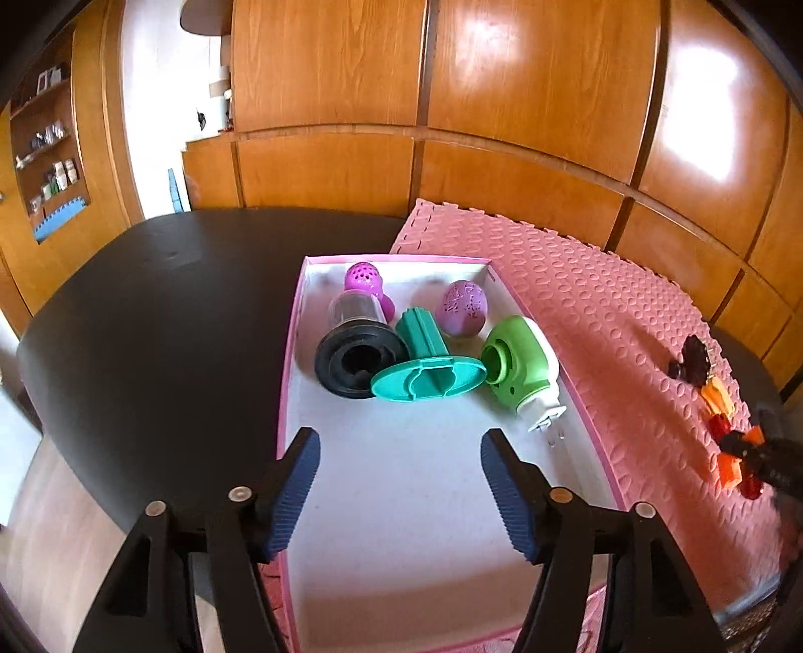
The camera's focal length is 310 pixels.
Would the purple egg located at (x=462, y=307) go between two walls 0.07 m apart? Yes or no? yes
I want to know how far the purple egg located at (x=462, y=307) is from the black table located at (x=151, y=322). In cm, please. 37.1 cm
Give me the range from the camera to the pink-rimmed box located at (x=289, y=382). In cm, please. 18.3 cm
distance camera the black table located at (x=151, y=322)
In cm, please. 29.9 cm
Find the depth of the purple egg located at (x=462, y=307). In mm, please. 241 mm
